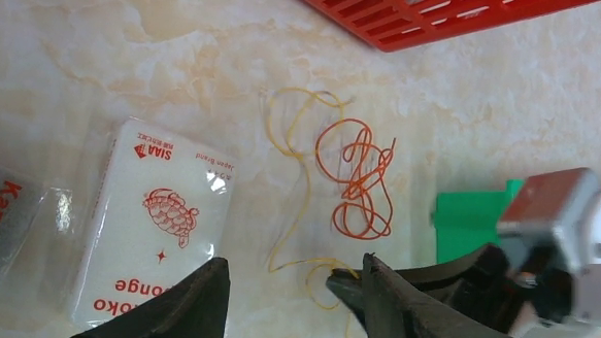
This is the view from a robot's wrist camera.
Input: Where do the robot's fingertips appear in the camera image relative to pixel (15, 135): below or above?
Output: Below.
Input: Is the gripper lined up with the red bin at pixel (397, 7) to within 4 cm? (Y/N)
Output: N.
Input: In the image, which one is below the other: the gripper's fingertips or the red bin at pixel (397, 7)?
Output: The gripper's fingertips.
